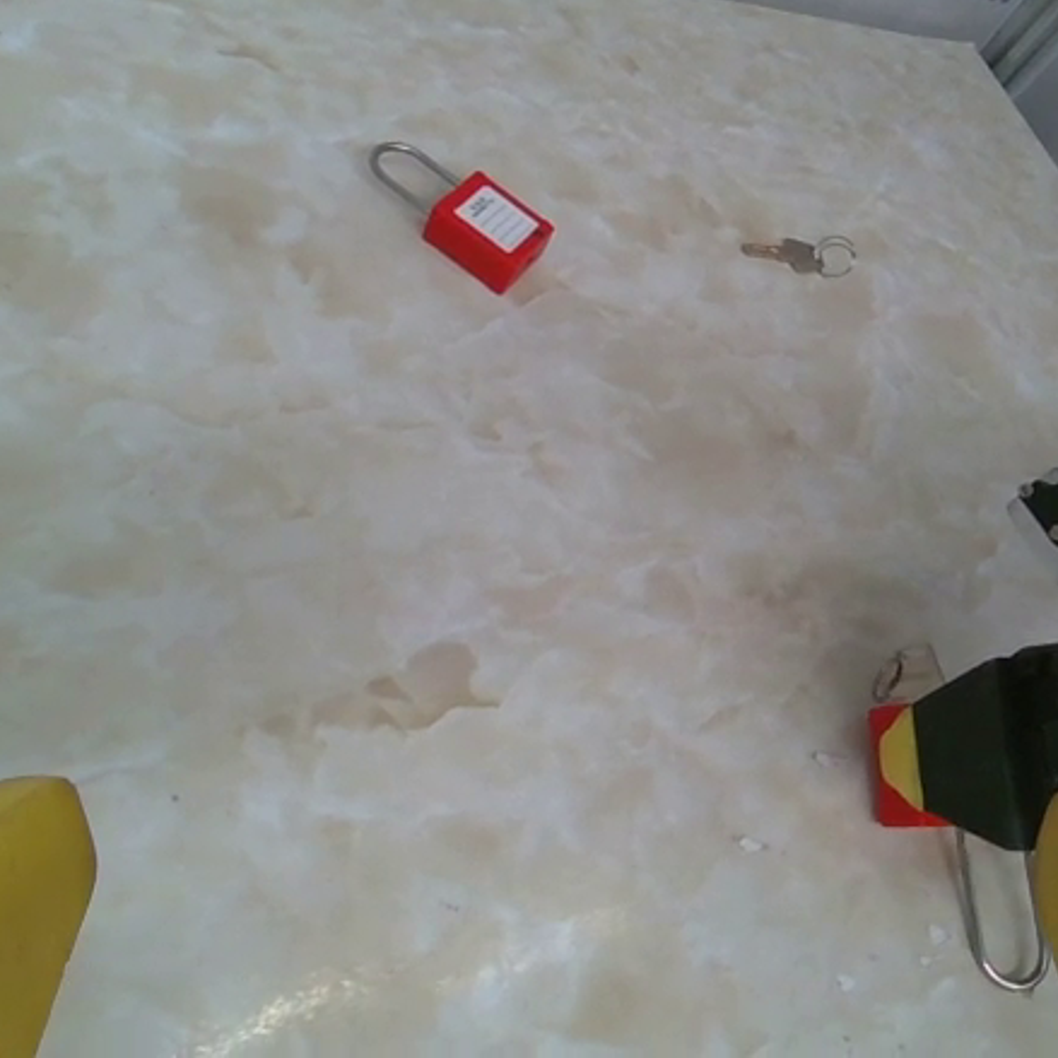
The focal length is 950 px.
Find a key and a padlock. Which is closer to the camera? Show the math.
Key: at (794, 251), depth ≈ 52.9 cm
Padlock: at (483, 225), depth ≈ 41.6 cm
Comparison: 41.6 < 52.9
Answer: padlock
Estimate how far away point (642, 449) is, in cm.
41.4
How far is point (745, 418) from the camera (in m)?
0.45
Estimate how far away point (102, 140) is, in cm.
38.5
